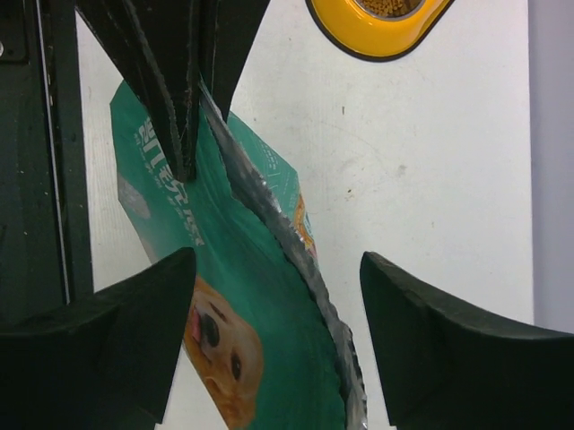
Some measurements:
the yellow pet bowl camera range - 487 mm
